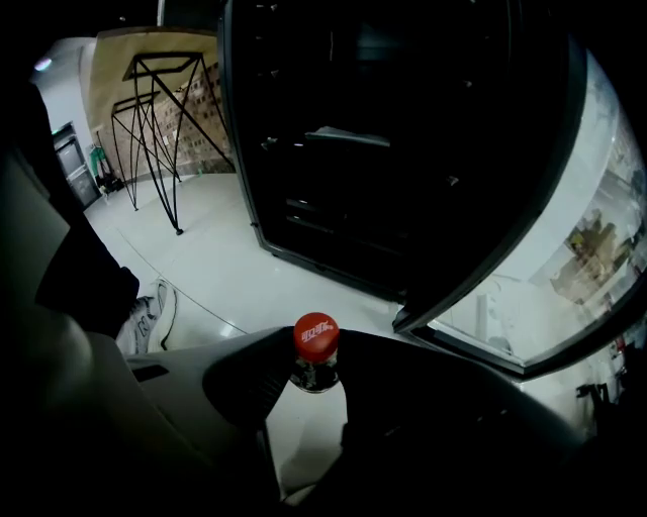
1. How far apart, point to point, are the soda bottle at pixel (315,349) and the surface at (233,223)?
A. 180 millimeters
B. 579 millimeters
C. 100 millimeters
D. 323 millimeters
B. 579 millimeters
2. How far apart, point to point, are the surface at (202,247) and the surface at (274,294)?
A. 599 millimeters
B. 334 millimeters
B. 334 millimeters
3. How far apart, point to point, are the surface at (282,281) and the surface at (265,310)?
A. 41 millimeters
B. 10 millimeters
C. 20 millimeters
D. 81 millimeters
D. 81 millimeters
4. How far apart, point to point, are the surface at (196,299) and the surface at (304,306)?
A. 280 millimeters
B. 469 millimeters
A. 280 millimeters
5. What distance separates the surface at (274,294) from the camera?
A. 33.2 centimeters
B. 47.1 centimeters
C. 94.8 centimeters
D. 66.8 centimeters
A. 33.2 centimeters
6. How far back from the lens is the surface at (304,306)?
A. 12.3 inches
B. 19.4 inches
A. 12.3 inches
